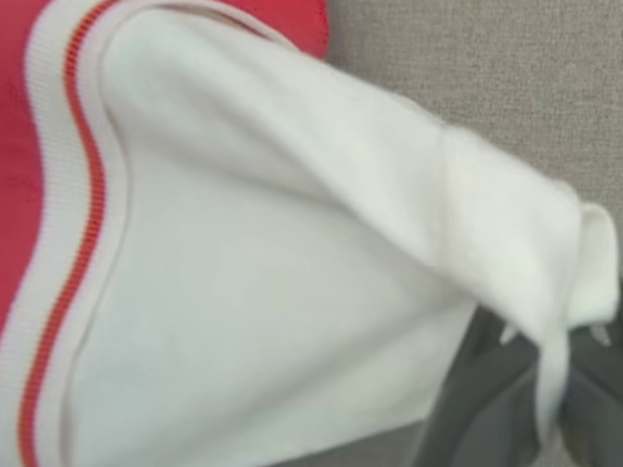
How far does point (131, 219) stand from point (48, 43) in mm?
32

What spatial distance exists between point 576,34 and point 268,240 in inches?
7.49

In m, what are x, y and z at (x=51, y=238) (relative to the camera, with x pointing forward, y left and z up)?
(0.145, 0.044, 0.000)

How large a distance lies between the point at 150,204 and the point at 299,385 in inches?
1.57

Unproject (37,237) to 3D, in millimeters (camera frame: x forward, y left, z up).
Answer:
(146, 46, 0)

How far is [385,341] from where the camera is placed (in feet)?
0.409

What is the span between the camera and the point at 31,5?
0.463 feet

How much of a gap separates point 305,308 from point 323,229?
0.013 meters

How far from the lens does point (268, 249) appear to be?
0.128m

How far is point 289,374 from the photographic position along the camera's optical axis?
130 millimetres

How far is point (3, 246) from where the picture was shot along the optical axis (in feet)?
0.488

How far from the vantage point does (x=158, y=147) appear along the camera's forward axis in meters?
0.133

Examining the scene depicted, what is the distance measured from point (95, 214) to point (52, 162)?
0.040 feet

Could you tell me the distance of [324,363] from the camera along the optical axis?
128 millimetres

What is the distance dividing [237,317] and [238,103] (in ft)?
0.120

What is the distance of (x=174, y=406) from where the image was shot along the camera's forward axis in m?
0.138

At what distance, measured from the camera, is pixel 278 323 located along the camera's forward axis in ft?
0.423

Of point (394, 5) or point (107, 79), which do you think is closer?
point (107, 79)

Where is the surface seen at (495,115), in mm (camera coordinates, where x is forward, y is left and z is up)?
(266, -67, 44)
